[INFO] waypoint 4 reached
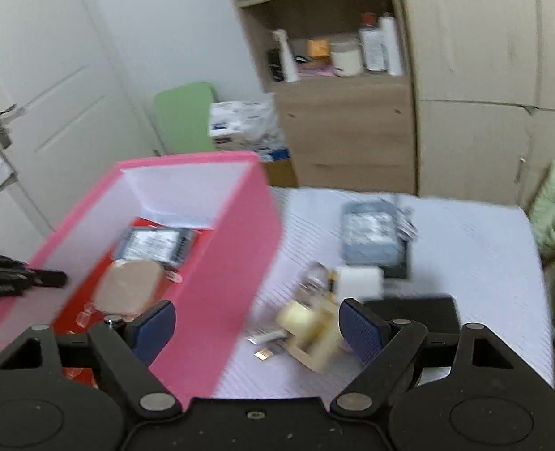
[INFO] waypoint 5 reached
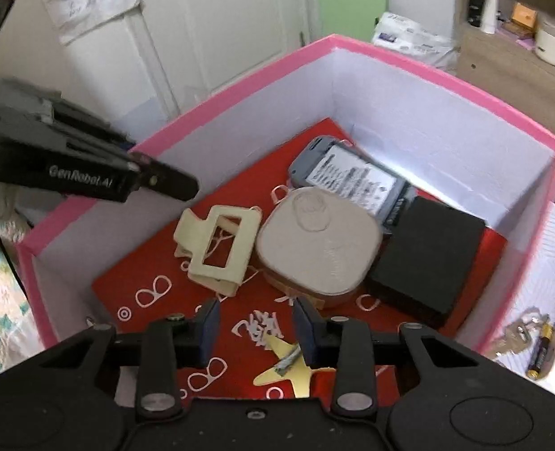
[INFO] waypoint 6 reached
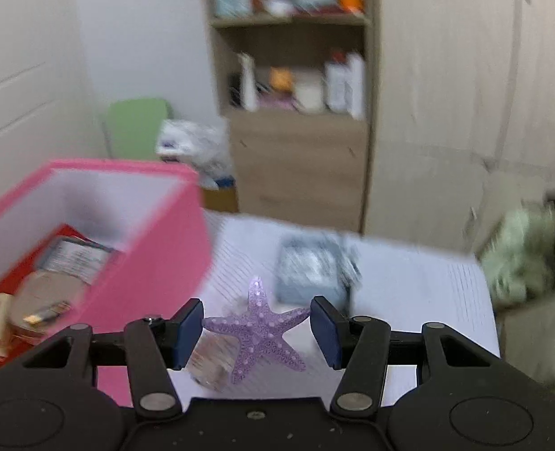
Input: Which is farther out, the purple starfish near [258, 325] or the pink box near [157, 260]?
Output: The pink box.
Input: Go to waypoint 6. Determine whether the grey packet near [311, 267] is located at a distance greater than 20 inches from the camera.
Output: No.
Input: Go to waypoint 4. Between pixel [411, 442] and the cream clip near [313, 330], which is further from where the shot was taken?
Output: The cream clip near [313, 330].
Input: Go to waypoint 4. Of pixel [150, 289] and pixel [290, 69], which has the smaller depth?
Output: Pixel [150, 289].
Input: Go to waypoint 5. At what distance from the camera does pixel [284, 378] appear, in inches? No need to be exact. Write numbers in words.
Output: Eight inches.
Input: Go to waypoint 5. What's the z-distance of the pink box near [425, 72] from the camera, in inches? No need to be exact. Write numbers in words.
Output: Nine inches.
